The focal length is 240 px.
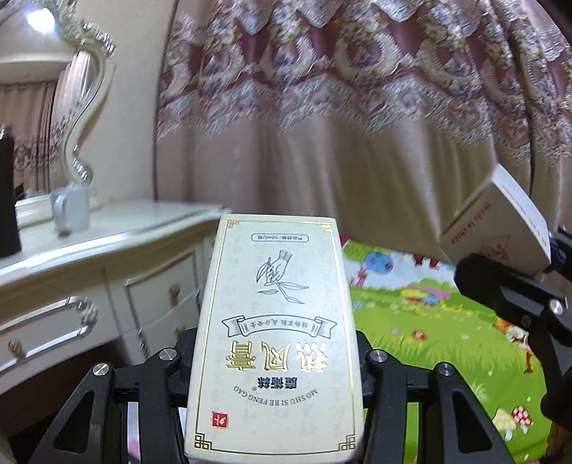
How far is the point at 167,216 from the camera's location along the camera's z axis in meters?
0.488

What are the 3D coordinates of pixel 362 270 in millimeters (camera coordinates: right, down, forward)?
(252, 124, 757)

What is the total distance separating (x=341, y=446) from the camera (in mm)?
45

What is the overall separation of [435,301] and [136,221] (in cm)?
78.3

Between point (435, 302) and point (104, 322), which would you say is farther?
point (435, 302)

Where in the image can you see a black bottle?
[2, 194]

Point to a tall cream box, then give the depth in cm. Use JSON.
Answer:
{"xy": [276, 338], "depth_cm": 6.9}

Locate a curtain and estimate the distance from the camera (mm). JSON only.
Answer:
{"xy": [354, 112], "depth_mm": 657}

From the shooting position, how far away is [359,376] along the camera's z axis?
0.203ft

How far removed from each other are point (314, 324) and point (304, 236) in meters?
0.037

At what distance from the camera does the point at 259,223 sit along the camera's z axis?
0.102 metres

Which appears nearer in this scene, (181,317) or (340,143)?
(181,317)

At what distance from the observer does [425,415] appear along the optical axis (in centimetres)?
5.4

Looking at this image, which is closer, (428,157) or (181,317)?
(181,317)

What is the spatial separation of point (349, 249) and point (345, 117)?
44.3cm

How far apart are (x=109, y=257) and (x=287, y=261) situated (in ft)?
1.199

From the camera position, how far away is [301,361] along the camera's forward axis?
65 mm

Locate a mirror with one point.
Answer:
(43, 105)

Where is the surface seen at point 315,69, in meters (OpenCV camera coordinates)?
(0.106, -0.542, 0.662)

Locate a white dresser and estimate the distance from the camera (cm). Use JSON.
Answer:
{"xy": [81, 272], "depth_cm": 28.2}

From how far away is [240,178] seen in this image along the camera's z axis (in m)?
0.778

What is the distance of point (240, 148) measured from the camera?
758 mm

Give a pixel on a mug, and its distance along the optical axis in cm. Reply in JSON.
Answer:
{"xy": [70, 207], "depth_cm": 30.4}
